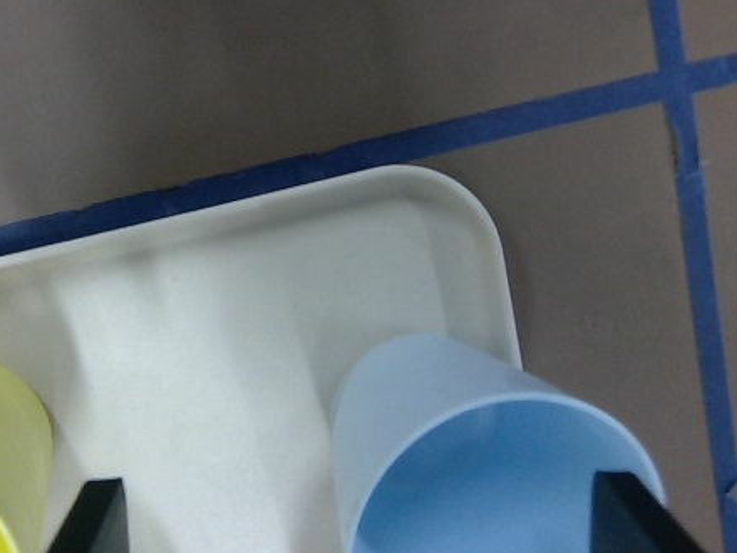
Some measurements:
do i go right to grab the IKEA cup at (466, 461)? Yes or no? Answer: Yes
Please tell me the depth of the IKEA cup at (466, 461) as seen from the camera. Answer: About 23.7 centimetres
